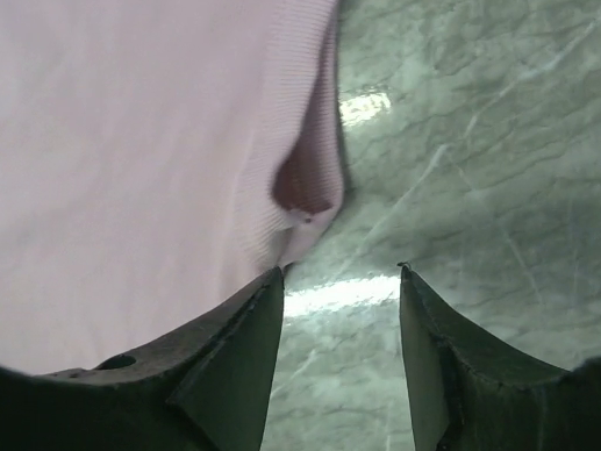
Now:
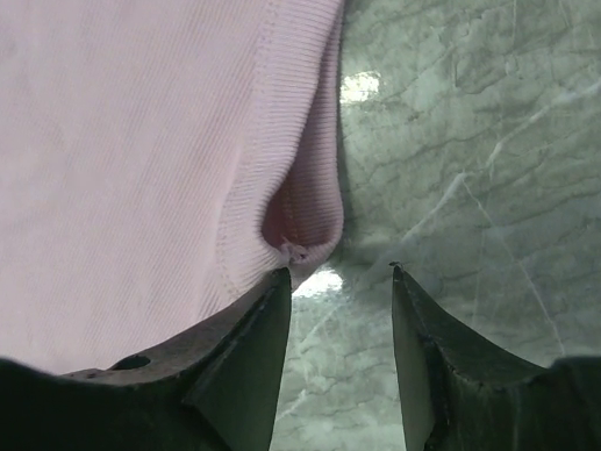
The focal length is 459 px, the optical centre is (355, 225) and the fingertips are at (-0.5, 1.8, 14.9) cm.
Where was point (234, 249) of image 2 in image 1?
[249, 213]
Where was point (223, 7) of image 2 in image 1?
[238, 12]
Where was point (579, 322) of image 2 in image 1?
[553, 272]
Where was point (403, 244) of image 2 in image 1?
[396, 210]
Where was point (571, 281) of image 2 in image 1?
[543, 236]
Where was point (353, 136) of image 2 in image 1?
[350, 116]
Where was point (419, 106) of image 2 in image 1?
[404, 88]
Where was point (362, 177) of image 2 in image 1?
[358, 152]
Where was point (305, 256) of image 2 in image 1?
[310, 220]
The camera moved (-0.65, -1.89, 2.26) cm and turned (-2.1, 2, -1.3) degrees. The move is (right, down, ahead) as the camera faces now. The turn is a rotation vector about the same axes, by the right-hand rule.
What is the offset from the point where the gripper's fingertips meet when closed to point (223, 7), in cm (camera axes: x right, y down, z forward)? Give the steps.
In image 1: (238, 12)
Lens distortion: small
Corrected for the turn = (238, 12) rotated by (2.1, -2, 1.3) degrees = (224, -14)
Parallax in y = -14 - 7 = -21 px
Pixels from centre = -14 - 225 = -239 px
Depth = (focal length × move down - pixels from centre × move ahead) / parallax = (459 × (-1.89) - (-239) × 2.26) / (-21) = (-867.51 - (-540.14)) / (-21) = -327.37 / (-21) = 15.6 cm
Right of the camera = (x - centre x) × depth / focal length = (223 - 355) × 15.6 / 459 = -4.5 cm
Down from the camera = (y - centre y) × depth / focal length = (7 - 225) × 15.6 / 459 = -7.4 cm
From the fingertips = (right, down, depth) - fingertips = (-4.5, -7.4, 15.6) - (-0.5, 1.8, 14.9) = (-4.0, -9.2, 0.7) cm
If I closed now, would that point be between the fingertips? no
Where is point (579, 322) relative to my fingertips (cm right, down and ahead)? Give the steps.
In image 1: (553, 272)
Lens distortion: small
Corrected for the turn = (553, 272) rotated by (2.1, -2, 1.3) degrees = (533, 259)
Parallax in y = 259 - 322 = -63 px
Pixels from centre = 259 - 225 = 34 px
Depth = (focal length × move down - pixels from centre × move ahead) / parallax = (459 × (-1.89) - 34 × 2.26) / (-63) = (-867.51 - 76.84) / (-63) = -944.35 / (-63) = 15.0 cm
Right of the camera = (x - centre x) × depth / focal length = (579 - 355) × 15.0 / 459 = 7.3 cm
Down from the camera = (y - centre y) × depth / focal length = (322 - 225) × 15.0 / 459 = 3.2 cm
From the fingertips = (right, down, depth) - fingertips = (7.3, 3.2, 15.0) - (-0.5, 1.8, 14.9) = (7.8, 1.4, 0.1) cm
If I closed now, would that point be between the fingertips? no
